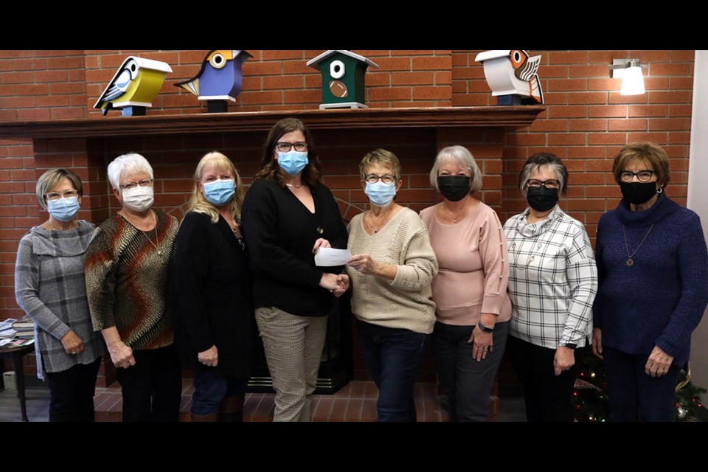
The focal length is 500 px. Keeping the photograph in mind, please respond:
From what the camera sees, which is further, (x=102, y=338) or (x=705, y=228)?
(x=705, y=228)

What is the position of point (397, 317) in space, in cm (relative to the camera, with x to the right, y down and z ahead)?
(18, 35, 212)

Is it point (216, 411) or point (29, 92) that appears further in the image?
point (29, 92)

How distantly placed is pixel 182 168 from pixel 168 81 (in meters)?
0.56

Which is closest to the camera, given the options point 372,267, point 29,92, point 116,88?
point 372,267

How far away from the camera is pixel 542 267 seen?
84.3 inches

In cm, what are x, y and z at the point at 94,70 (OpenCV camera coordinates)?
(-166, -106, 318)

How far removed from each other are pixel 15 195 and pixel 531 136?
3536 millimetres

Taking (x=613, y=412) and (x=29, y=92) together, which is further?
(x=29, y=92)

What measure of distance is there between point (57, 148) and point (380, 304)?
235 cm

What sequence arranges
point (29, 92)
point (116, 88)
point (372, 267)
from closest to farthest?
point (372, 267) → point (116, 88) → point (29, 92)

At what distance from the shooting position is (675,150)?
318 cm

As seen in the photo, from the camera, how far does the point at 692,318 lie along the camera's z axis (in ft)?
6.56

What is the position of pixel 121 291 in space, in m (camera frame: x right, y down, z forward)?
(-1.00, 0.24, 2.14)

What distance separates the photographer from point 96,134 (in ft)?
9.82

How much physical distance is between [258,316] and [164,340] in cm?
44

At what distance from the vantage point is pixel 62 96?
3.47 metres

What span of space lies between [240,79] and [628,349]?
2.47 meters

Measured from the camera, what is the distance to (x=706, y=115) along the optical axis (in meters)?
2.99

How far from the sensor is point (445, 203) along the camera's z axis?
233 cm

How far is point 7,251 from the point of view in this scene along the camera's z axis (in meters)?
3.48

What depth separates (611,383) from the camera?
2215mm

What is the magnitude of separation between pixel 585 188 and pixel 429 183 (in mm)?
1045
